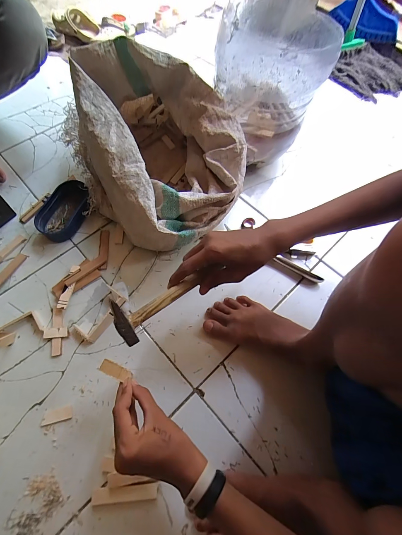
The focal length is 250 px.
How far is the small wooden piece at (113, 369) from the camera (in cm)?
37.0
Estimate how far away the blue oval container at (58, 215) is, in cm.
59.1
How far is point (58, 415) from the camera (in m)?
0.43
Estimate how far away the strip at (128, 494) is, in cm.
38.4
